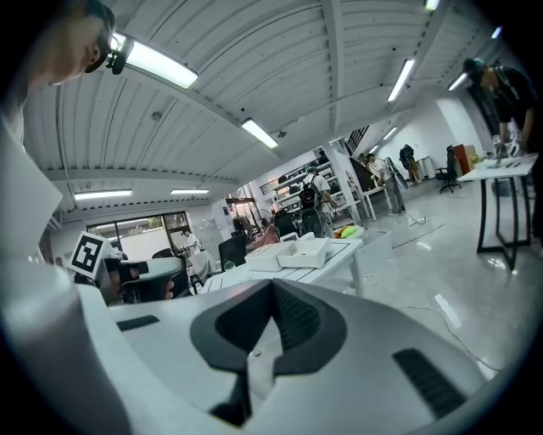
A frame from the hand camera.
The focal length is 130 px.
Please tell me the depth of the surface at x=334, y=196 as seen from the camera.
3.17 metres or so.

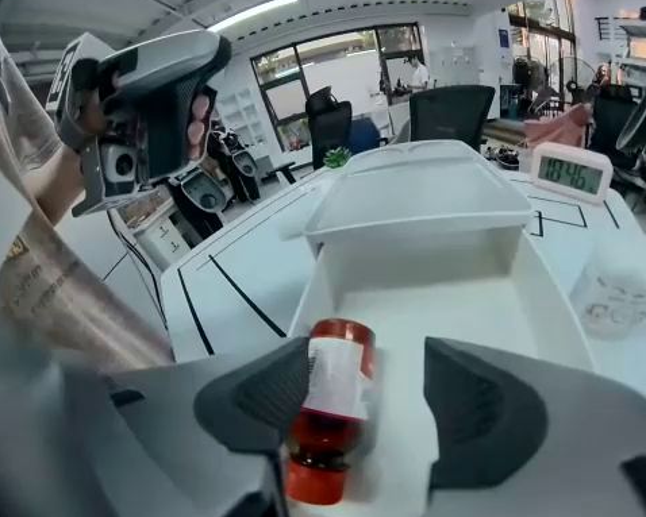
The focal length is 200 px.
Please tell me the depth of the small red bottle at x=329, y=416 as seen from the camera.
0.10 metres or so.

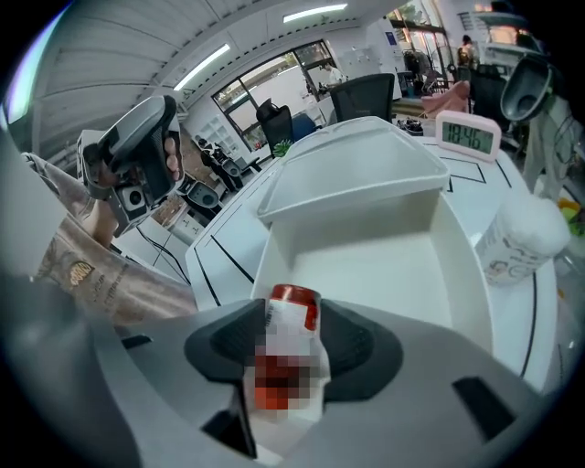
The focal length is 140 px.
Please tell me the depth of the surface at x=277, y=308 as seen from the camera.
0.10 metres or so.

